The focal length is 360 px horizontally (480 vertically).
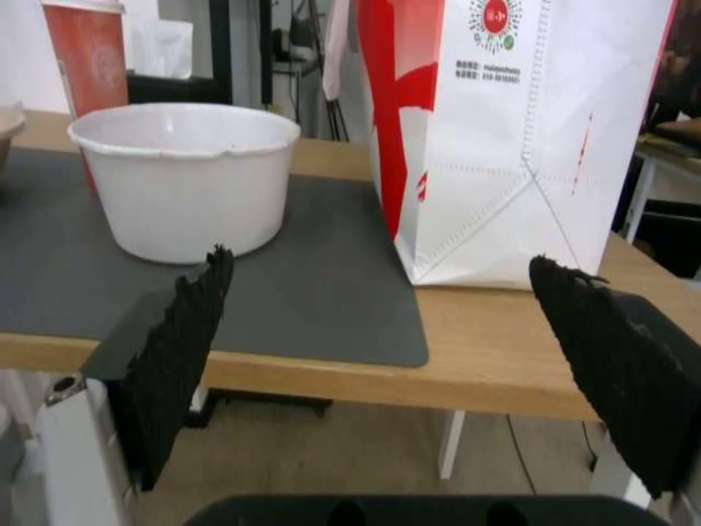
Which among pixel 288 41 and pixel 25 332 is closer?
pixel 25 332

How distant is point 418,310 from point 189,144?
366 mm

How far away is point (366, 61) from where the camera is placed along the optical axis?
1.271 ft

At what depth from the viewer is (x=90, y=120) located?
380 mm

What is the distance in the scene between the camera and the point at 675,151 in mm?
1302

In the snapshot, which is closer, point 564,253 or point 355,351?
point 355,351

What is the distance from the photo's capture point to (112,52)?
1.459 feet

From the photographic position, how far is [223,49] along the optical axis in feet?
3.074

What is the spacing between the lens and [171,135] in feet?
1.575

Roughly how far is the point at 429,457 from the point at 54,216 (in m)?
1.130

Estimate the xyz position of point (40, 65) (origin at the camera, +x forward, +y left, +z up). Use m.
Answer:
(0.844, 0.750, 0.353)

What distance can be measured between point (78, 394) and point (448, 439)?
1236mm

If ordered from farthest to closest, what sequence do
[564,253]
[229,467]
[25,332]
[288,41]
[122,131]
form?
[288,41], [229,467], [122,131], [564,253], [25,332]

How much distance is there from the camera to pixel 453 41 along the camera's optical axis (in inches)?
11.93

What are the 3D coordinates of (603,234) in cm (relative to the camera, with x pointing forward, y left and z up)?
(36.5, -26.1, 2.1)

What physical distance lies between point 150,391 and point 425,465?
1.230m

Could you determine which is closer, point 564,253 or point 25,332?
point 25,332

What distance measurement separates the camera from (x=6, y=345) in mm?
267

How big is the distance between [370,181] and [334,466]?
76.9cm

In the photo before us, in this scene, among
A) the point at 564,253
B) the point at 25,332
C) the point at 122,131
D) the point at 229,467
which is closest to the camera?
the point at 25,332

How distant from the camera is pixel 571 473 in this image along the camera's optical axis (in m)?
1.211

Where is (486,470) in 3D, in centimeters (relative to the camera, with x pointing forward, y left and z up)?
(118.3, -45.2, -52.8)

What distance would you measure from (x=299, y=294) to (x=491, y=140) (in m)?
0.210
